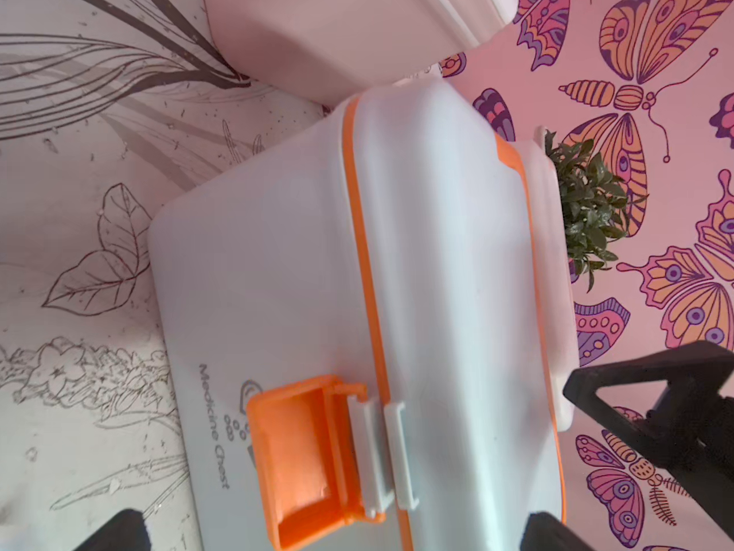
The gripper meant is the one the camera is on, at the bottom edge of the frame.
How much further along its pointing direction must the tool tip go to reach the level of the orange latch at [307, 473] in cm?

2.5 centimeters

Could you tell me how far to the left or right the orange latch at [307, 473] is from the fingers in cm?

left 0.9 centimeters

